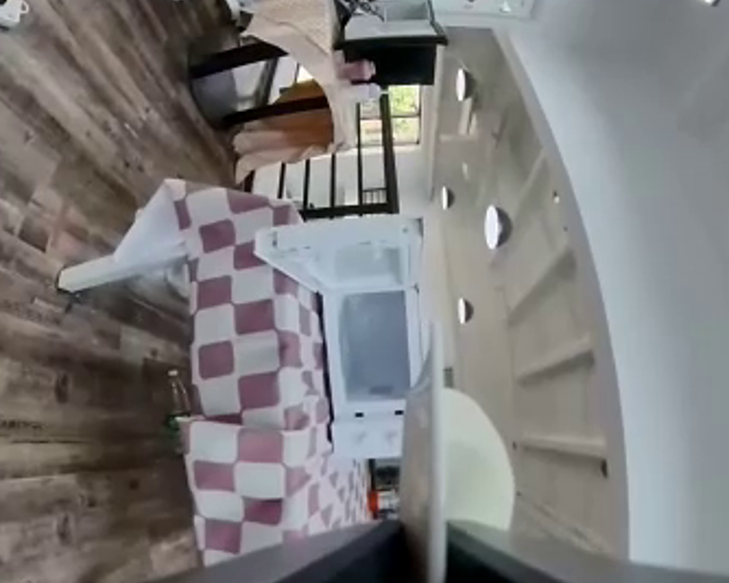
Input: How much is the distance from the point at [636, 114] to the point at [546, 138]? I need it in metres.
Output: 1.012 metres
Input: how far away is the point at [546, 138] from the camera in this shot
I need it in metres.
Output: 2.277 metres
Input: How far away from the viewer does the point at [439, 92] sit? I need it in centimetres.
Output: 487.5 centimetres
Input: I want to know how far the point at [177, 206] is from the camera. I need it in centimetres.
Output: 72.7 centimetres
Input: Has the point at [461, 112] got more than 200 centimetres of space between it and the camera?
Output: Yes
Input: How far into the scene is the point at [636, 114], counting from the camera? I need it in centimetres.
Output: 223.2 centimetres
